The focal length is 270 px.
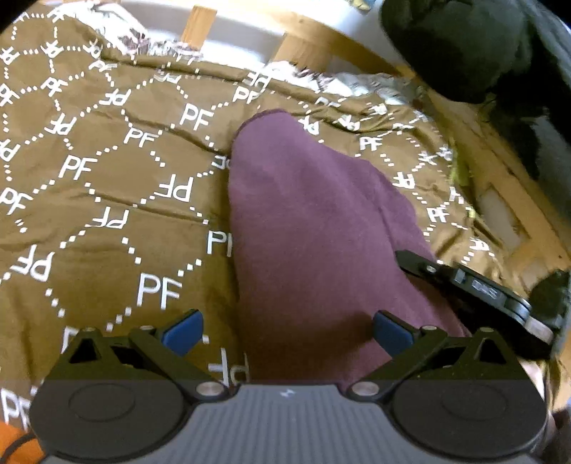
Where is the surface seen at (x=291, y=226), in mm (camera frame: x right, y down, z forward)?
(3, -15, 186)

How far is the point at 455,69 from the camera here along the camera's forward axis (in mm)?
271

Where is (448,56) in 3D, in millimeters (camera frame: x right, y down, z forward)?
(235, -280, 256)

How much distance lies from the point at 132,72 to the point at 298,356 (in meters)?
0.350

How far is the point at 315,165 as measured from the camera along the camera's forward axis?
20.9 centimetres

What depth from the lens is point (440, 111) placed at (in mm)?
503

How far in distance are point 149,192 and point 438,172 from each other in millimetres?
388

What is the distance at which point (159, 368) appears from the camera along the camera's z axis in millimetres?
67

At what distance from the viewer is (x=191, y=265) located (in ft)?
0.636

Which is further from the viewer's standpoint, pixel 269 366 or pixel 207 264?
pixel 207 264

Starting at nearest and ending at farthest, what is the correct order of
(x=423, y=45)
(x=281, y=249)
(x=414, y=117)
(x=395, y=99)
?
(x=281, y=249) → (x=423, y=45) → (x=414, y=117) → (x=395, y=99)

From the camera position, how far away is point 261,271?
0.174 m

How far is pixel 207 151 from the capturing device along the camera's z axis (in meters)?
0.258

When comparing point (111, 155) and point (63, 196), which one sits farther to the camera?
point (111, 155)

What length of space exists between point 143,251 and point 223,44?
456 mm

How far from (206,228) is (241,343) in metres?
0.100

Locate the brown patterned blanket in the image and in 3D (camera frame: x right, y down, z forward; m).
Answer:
(106, 199), at (-0.150, -0.040, 0.180)

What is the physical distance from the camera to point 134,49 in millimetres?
273
